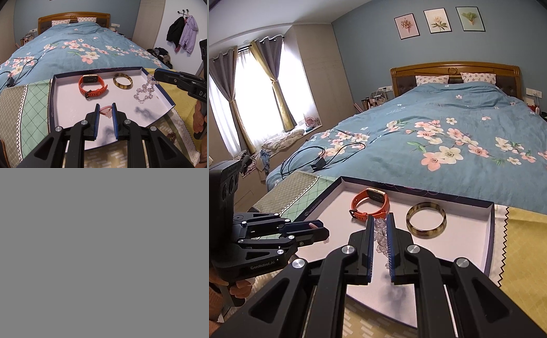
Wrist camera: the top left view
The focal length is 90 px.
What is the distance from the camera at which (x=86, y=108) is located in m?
0.179

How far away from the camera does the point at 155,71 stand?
0.125m

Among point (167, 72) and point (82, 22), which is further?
point (82, 22)

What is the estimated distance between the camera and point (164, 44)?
130.6 cm

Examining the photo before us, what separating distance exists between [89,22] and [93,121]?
1.933 meters

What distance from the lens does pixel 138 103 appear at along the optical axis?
0.671ft

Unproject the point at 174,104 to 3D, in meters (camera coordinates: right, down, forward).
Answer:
(0.202, 0.058, 0.175)

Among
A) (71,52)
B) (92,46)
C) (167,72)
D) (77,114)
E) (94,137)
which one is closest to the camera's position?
(94,137)

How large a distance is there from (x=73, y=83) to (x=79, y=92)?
0.130 ft

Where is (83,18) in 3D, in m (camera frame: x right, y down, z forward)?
(-0.447, -1.442, 1.431)

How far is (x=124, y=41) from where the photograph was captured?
99.9 cm

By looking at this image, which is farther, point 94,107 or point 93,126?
point 94,107

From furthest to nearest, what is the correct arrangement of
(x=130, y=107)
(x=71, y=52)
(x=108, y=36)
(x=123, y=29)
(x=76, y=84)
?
1. (x=123, y=29)
2. (x=108, y=36)
3. (x=71, y=52)
4. (x=76, y=84)
5. (x=130, y=107)

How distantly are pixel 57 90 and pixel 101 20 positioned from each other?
2117mm

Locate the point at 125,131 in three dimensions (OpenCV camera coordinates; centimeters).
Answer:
(2.1, 4.5, 6.9)

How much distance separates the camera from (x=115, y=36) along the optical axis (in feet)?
3.793

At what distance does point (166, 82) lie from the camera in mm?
114

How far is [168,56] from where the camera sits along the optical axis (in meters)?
1.248

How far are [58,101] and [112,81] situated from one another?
0.162 metres

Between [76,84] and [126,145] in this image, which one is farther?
[76,84]

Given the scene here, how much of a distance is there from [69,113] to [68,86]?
0.259 feet

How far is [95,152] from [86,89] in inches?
6.02

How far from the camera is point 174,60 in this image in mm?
1191
